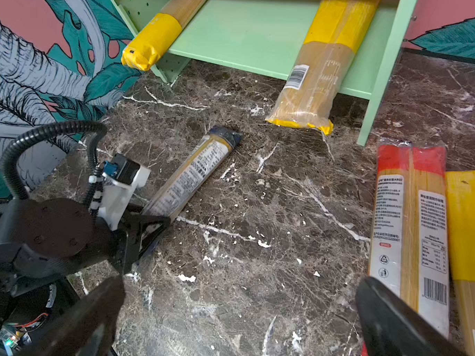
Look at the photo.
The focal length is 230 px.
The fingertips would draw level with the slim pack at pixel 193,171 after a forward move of 32 centimeters.
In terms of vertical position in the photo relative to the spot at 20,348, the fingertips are further up.
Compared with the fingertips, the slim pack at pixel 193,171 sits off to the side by 8 centimeters left.
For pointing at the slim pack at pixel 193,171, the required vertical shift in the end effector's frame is down.
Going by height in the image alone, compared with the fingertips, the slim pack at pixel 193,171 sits higher.
